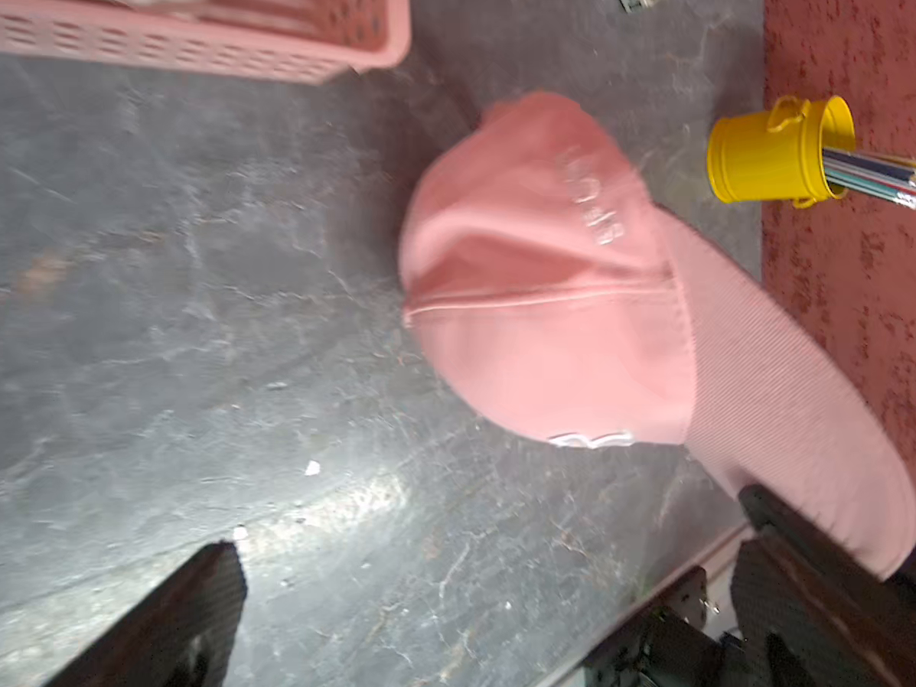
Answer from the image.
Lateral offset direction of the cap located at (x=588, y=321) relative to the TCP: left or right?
right
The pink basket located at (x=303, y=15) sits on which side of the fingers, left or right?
left
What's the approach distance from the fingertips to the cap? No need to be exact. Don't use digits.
twelve centimetres
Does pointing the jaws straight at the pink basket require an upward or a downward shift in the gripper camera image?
up
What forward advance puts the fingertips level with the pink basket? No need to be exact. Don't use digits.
twenty-seven centimetres
